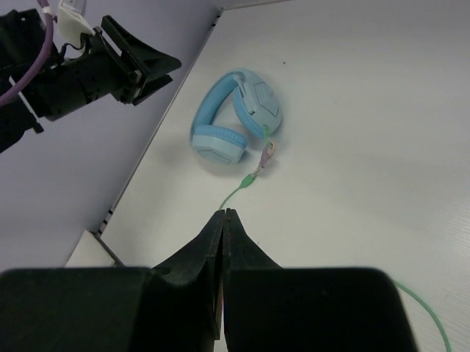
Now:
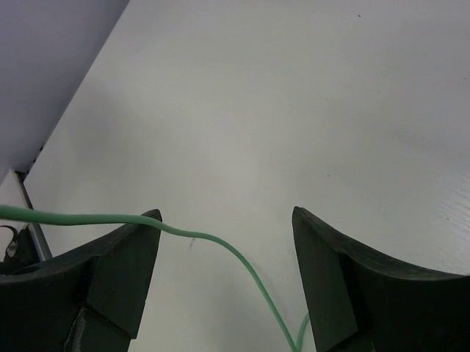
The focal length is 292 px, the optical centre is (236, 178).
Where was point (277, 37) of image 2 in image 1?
[291, 118]
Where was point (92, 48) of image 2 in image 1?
[145, 133]
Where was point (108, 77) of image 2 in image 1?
[167, 152]
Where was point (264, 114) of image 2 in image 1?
[292, 163]
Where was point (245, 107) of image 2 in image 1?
[279, 161]
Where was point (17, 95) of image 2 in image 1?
[95, 173]
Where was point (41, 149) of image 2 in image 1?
[110, 211]
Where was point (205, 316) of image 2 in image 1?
hidden
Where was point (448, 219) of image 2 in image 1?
[402, 201]
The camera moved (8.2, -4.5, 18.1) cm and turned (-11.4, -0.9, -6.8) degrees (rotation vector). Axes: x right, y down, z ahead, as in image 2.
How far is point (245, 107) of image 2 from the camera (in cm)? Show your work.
Match in image 1: (279, 161)
Lens distortion: small
Corrected for the turn = (279, 161) rotated by (11.4, 0.9, 6.8) degrees = (290, 107)
Disparity in x = 290 − 245 = 45 px
Pixels from centre = 290 − 236 = 54 px
Depth = (focal length × move right − pixels from centre × move ahead) / disparity = (292 × 8.2 − 54 × 18.1) / 45 = (2394.4 − 977.4) / 45 = 1417 / 45 = 31.5 cm
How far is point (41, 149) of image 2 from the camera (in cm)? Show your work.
Match in image 1: (110, 211)
Lens distortion: small
Corrected for the turn = (110, 211) rotated by (11.4, 0.9, 6.8) degrees = (116, 138)
Disparity in x = 116 − 41 = 75 px
Pixels from centre = 116 − 236 = -120 px
Depth = (focal length × move right − pixels from centre × move ahead) / disparity = (292 × 8.2 − (-120) × 18.1) / 75 = (2394.4 − (-2172)) / 75 = 4566.4 / 75 = 60.9 cm
